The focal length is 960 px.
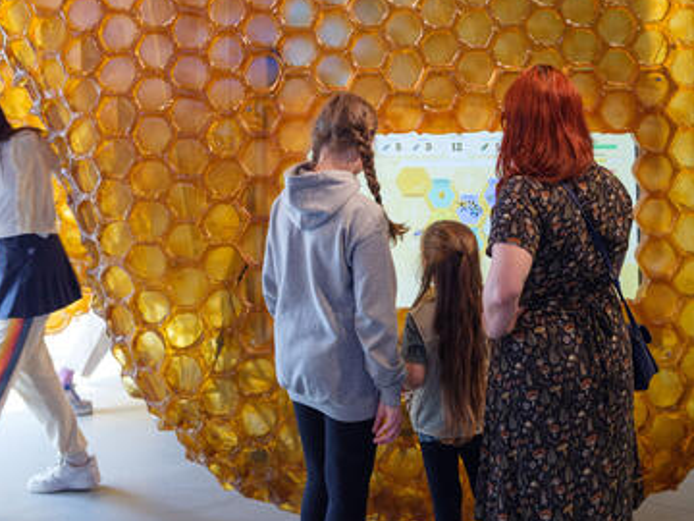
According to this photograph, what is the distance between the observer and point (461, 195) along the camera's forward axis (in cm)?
262

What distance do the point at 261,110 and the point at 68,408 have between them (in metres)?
1.33

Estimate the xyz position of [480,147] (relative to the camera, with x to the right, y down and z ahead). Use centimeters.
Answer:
(36, -30, 259)

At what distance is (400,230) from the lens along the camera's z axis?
7.05 ft

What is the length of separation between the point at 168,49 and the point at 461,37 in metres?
0.78

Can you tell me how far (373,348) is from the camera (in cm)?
197

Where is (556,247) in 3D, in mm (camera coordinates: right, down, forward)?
(410, -24, 1884)

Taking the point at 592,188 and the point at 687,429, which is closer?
the point at 592,188

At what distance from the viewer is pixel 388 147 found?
262 centimetres

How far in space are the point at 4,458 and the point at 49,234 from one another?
3.46 ft

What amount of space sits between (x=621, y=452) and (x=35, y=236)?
193cm

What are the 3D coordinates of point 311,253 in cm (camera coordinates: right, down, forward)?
(-7, -1, 202)

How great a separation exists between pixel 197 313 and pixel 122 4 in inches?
33.0

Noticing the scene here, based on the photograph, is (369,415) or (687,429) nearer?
(369,415)

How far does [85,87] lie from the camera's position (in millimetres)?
2609

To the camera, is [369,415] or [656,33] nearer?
[369,415]

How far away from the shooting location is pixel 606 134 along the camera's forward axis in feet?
8.35

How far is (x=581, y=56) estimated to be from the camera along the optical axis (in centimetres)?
254

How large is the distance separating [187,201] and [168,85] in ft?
1.01

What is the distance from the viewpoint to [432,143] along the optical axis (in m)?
2.60

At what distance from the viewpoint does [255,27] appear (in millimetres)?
2615
